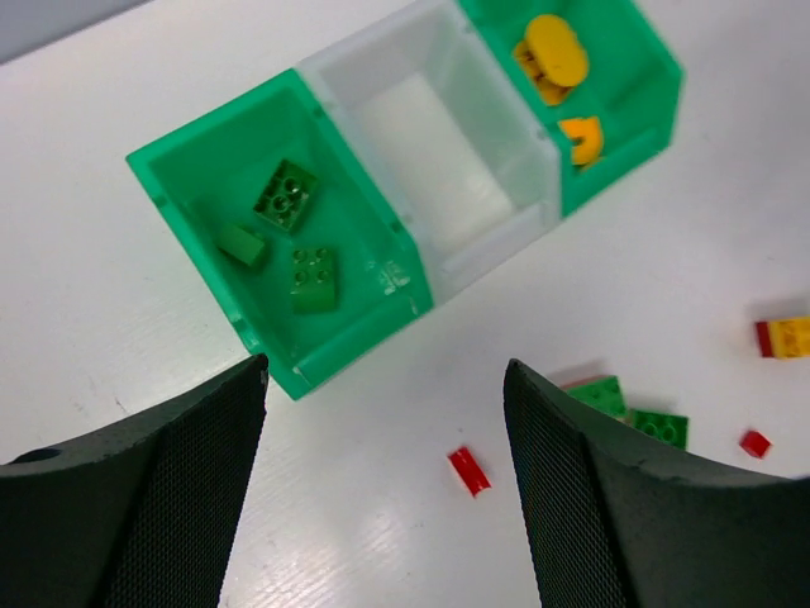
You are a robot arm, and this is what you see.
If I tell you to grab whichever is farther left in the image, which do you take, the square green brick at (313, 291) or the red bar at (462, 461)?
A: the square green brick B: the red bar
A: the square green brick
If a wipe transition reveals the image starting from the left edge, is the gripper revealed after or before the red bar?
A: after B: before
B: before
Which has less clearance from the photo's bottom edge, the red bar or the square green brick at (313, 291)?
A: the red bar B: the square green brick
A: the red bar
